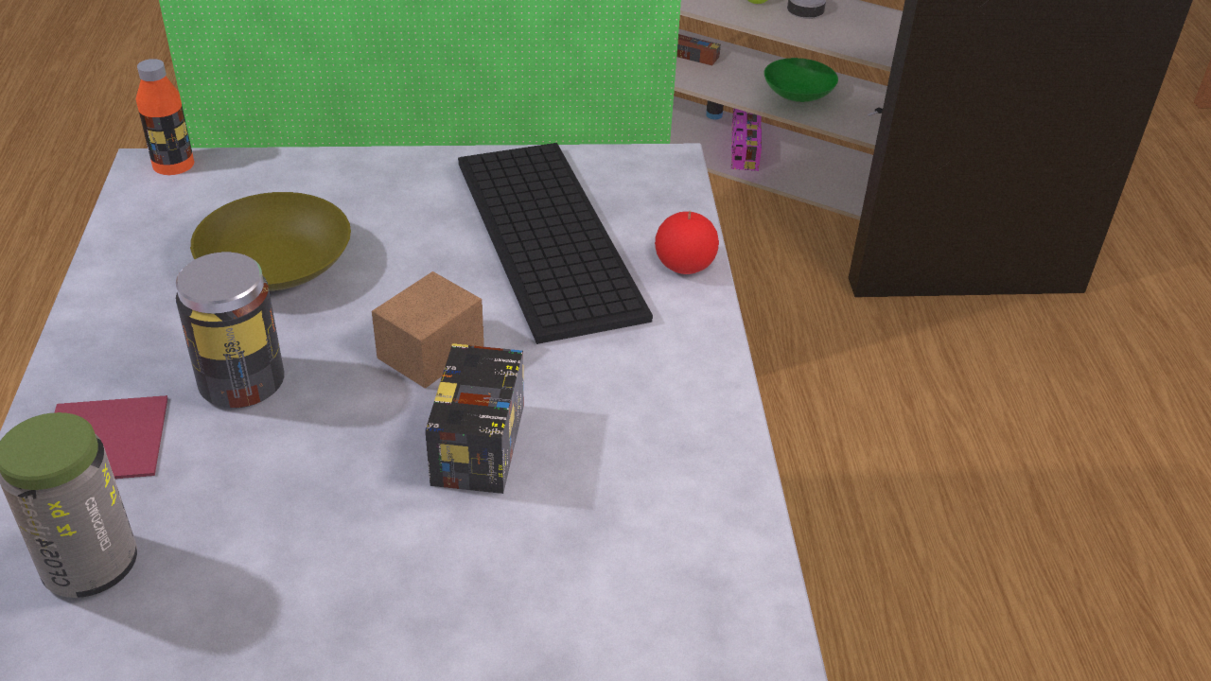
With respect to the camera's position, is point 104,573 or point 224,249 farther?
point 224,249

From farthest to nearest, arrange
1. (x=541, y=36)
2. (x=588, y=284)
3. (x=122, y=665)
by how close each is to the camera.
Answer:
1. (x=541, y=36)
2. (x=588, y=284)
3. (x=122, y=665)

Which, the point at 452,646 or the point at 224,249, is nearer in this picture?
the point at 452,646

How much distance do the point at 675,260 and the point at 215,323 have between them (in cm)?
50.0

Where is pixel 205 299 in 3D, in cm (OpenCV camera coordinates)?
(-36.6, -3.8, 113.1)

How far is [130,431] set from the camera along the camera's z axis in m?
1.185

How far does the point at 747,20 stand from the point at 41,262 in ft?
5.408

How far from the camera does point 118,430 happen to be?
118.6 centimetres

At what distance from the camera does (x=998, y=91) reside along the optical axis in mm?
2368

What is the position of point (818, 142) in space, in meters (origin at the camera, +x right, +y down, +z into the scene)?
(0.543, -0.504, 3.144)

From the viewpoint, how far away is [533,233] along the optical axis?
1432mm

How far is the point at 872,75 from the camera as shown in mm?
3440

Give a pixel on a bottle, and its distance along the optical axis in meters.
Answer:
(163, 120), 1.473 meters

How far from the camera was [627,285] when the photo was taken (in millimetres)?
1360

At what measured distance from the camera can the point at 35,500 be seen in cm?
95.6

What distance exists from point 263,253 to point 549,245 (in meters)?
0.324

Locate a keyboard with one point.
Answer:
(552, 244)

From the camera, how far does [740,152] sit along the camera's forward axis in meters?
3.004

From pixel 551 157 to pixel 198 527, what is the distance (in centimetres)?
66.5
